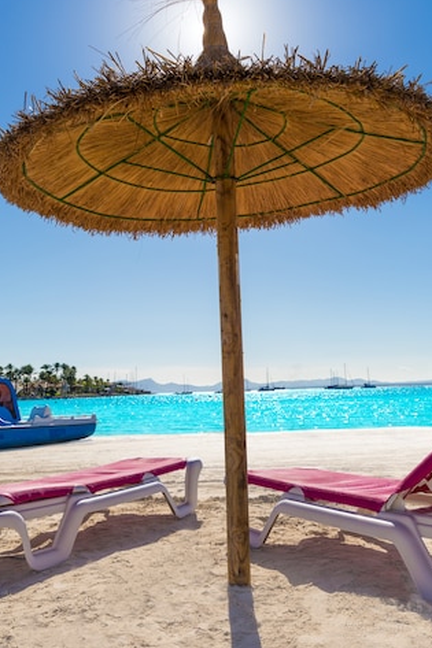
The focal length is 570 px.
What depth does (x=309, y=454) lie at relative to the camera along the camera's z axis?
1036 centimetres

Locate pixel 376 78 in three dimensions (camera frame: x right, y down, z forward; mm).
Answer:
(698, -1069, 2385)

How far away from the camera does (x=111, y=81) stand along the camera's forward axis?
7.86ft

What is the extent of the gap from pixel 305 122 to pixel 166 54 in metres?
1.13

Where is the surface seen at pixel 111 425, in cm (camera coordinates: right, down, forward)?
(-715, 695, 3970)

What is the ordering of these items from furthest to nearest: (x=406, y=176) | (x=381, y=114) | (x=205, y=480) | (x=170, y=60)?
(x=205, y=480) → (x=406, y=176) → (x=381, y=114) → (x=170, y=60)

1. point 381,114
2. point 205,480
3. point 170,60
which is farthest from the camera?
point 205,480

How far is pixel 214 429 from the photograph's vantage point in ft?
106

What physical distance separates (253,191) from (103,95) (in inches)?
78.8

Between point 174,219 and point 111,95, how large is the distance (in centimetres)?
208

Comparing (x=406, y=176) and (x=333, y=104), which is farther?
(x=406, y=176)

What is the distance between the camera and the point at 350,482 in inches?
152

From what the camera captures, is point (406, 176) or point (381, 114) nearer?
point (381, 114)

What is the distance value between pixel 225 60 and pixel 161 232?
6.78 feet

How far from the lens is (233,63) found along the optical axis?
2447 millimetres

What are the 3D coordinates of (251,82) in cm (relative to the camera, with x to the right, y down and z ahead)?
(15, -103, 236)

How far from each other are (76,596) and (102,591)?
0.45 ft

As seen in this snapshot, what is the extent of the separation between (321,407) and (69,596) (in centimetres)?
6949

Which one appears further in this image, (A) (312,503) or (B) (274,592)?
(A) (312,503)

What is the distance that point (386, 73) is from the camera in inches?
95.3

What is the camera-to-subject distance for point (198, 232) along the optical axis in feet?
15.2

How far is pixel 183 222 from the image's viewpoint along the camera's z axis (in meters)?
4.51

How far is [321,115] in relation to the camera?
10.1 feet
